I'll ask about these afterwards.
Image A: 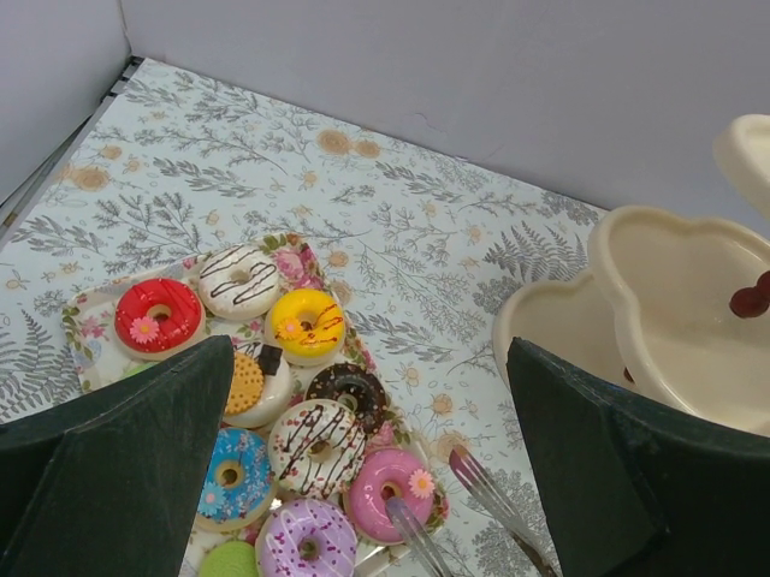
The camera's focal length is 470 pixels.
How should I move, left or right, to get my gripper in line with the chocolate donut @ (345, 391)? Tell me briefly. Should be left.
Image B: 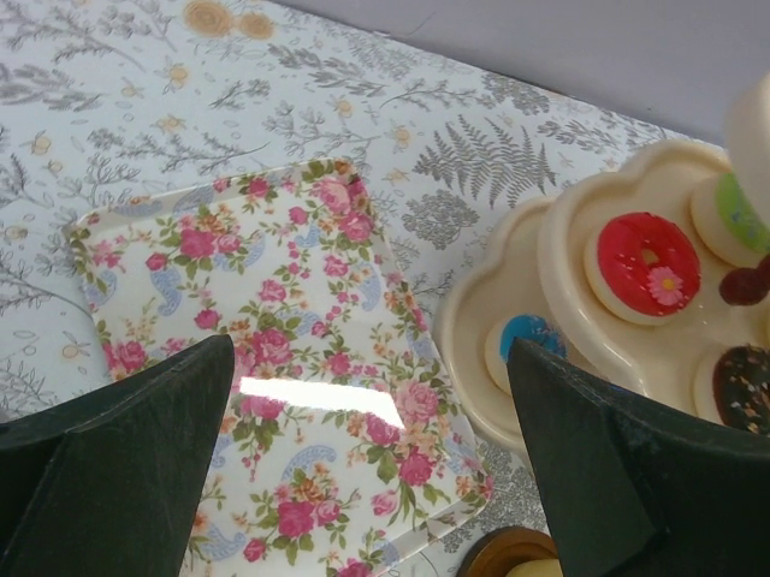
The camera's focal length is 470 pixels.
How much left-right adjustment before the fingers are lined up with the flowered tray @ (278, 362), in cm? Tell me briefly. Looks like 6.8 cm to the left.
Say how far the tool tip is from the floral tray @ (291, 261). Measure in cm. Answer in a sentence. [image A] The gap is 32.1 cm.
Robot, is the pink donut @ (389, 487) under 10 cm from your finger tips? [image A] No
